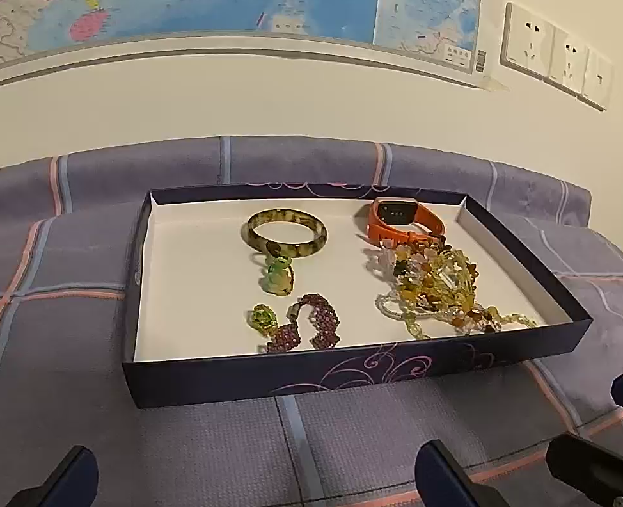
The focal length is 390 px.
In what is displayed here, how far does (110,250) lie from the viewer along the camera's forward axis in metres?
0.266

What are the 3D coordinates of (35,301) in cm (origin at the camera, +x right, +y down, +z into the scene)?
(-17.8, 2.3, 20.8)

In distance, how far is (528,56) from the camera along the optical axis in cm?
41.6

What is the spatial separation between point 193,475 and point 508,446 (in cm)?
15.9

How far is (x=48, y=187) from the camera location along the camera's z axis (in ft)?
1.065

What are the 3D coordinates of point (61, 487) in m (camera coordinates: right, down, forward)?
(-0.059, 0.053, 0.066)

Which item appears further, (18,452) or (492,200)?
(492,200)

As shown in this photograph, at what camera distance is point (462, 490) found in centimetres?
7.7

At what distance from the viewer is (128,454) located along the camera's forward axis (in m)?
0.139

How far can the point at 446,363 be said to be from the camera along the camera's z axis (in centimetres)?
19.9

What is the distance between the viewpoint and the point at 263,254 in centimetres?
28.1

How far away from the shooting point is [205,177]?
37.8cm

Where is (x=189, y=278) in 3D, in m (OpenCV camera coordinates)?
(-0.080, 0.015, 0.249)

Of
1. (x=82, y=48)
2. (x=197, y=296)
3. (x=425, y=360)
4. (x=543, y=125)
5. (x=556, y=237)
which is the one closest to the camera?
(x=425, y=360)

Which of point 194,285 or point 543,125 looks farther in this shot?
point 543,125

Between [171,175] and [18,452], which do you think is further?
[171,175]

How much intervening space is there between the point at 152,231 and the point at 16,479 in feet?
0.682

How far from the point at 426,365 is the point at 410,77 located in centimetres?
34.1

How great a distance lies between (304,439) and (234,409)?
0.119ft

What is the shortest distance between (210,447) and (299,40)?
0.368 metres

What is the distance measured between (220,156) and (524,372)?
322 mm

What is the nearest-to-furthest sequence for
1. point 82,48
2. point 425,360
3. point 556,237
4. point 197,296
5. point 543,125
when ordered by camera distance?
point 425,360
point 197,296
point 82,48
point 556,237
point 543,125

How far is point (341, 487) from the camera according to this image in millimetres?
143
